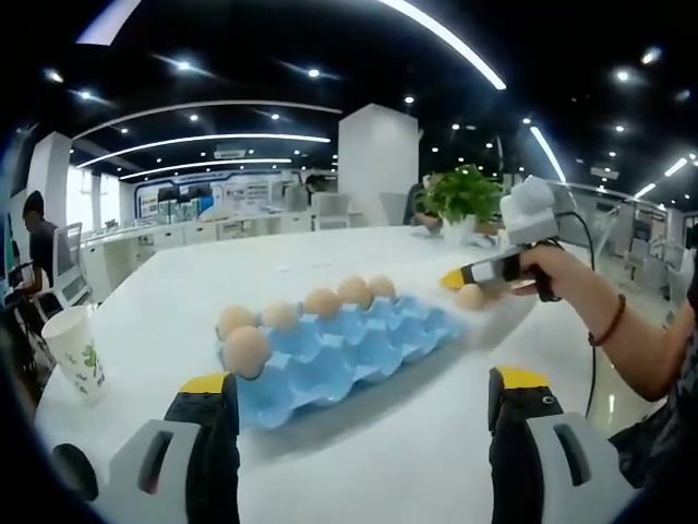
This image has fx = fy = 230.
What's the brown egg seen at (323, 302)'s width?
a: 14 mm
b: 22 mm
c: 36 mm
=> c
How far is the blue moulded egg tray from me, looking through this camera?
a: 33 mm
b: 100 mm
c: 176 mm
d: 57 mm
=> c
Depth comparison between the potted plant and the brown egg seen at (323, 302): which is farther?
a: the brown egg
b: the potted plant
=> b
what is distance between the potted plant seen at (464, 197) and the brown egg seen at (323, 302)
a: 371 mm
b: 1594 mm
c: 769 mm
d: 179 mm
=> c
